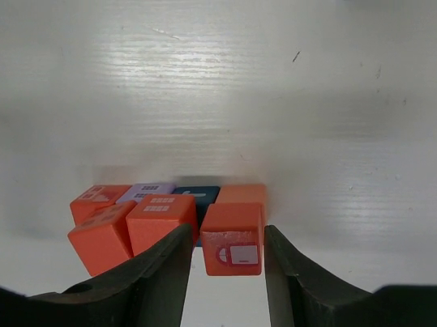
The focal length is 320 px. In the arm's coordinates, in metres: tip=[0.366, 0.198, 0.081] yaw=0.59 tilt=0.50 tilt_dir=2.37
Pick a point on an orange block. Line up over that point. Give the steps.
Orange block: pixel (233, 239)
Going straight down, the gripper lands at: (230, 218)
Error right in the image ≈ 0.002 m
Error up in the image ≈ -0.007 m
Image right, in the arm's axes = (cos(yaw), sin(yaw)) = (cos(0.59), sin(0.59)) = (0.831, 0.556)
Image up, in the arm's axes = (-sin(yaw), cos(yaw)) = (-0.556, 0.831)
Move = error right · image right + error up · image up = 0.002 · (0.831, 0.556) + (-0.007) · (-0.556, 0.831) = (0.006, -0.005) m
Target = tip + move = (0.366, 0.198) + (0.006, -0.005) = (0.372, 0.193) m
Length of the move = √(0.006² + (-0.005)²) = 0.008 m
Lined up already (within 0.02 m)? 0.008 < 0.02, so yes
